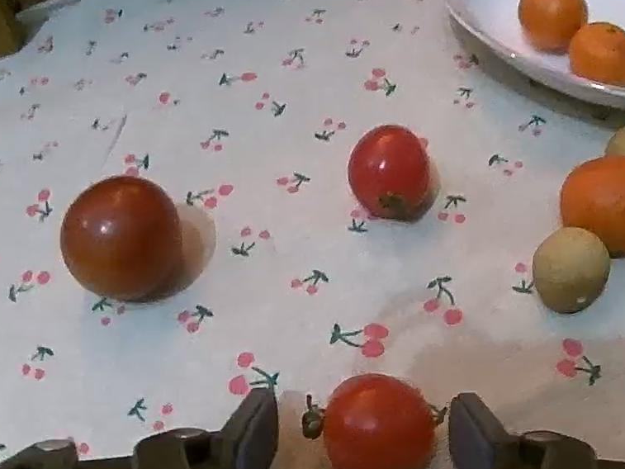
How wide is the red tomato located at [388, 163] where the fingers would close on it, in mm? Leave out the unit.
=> 28
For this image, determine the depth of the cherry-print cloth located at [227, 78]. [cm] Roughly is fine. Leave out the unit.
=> 27
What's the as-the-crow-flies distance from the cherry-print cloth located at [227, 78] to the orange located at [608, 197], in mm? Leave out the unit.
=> 180
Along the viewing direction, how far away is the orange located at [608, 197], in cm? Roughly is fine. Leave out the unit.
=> 18
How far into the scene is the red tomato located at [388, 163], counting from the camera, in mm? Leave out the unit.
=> 201
